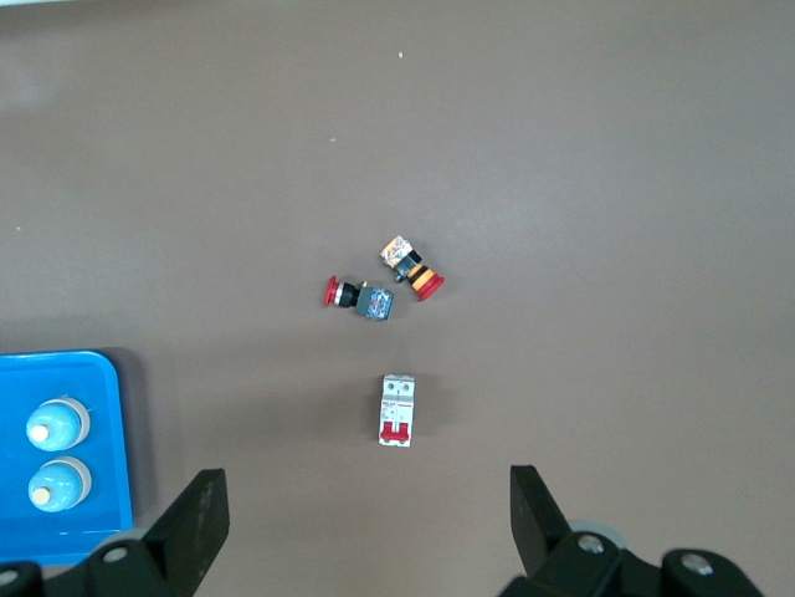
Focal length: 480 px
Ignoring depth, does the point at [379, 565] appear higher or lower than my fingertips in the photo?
lower

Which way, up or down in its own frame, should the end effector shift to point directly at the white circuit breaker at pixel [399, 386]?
down

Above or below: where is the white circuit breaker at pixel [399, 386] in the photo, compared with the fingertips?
above

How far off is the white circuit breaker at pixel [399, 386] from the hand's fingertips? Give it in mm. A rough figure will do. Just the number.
390

